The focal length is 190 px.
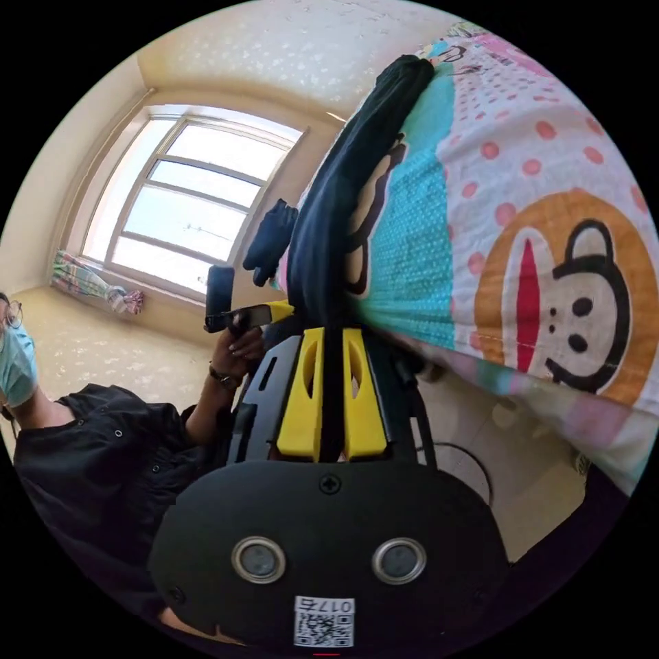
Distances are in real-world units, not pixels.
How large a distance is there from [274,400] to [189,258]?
1720 millimetres

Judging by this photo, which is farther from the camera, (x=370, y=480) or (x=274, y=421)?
(x=274, y=421)

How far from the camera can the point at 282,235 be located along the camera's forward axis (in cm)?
59.2

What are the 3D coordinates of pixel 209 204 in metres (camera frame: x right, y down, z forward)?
(-0.977, -1.056, 1.149)

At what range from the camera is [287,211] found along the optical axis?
64.6cm

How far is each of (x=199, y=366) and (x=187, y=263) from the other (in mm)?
867

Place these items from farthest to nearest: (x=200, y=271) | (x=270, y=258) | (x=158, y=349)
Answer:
(x=200, y=271), (x=158, y=349), (x=270, y=258)

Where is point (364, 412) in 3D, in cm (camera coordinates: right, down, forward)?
(1.3, 2.9, 7.0)

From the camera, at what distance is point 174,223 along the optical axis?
1085 millimetres

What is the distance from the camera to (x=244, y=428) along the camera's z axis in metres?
0.064

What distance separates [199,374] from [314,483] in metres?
1.195

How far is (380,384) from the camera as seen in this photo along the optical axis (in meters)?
0.080

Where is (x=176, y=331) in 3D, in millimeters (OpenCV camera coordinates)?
(-1182, -36, 1203)

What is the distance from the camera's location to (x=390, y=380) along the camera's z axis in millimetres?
82

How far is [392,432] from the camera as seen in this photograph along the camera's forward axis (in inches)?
2.47

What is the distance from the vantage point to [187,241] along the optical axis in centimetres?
118.1

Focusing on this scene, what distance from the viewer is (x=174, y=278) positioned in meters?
1.216

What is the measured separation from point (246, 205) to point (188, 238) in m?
0.543

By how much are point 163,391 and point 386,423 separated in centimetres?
103.4

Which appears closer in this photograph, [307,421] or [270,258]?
[307,421]

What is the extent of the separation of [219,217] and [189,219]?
10.07 inches

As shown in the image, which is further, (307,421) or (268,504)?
(307,421)

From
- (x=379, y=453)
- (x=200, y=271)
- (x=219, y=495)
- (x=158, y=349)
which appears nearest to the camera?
(x=219, y=495)
